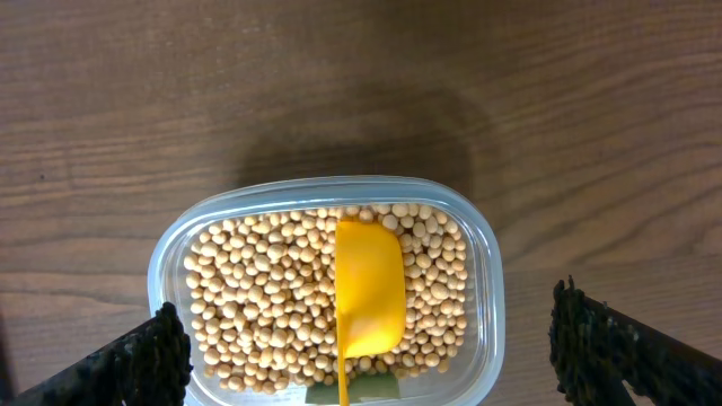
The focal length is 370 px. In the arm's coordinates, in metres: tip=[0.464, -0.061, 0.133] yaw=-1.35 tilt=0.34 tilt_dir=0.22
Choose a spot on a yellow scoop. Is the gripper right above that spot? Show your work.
Yellow scoop: pixel (369, 263)
Where the gripper would land: (358, 265)
Offset right in the image: about 0.005 m
Offset up in the image: about 0.001 m
Image right, in the arm's axes = (cos(yaw), sin(yaw)) = (cos(-1.35), sin(-1.35)) = (0.219, -0.976)
Image up, in the arm's axes = (-sin(yaw), cos(yaw)) = (0.976, 0.219)
Move = offset right * image right + offset up * image up = 0.005 * (0.219, -0.976) + 0.001 * (0.976, 0.219) = (0.002, -0.005) m
New position = tip + move = (0.464, -0.061) + (0.002, -0.005) = (0.466, -0.066) m
Distance to move = sqrt(0.002^2 + (-0.005)^2) = 0.005 m
Lined up (within 0.02 m)? 0.005 < 0.02, so yes
